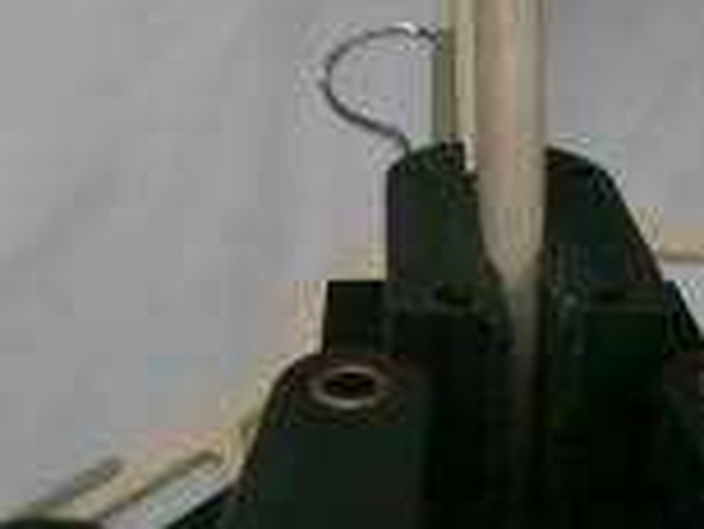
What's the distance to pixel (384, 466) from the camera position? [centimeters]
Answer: 6.6 centimeters
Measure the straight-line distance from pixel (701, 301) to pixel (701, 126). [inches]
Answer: 2.6 inches
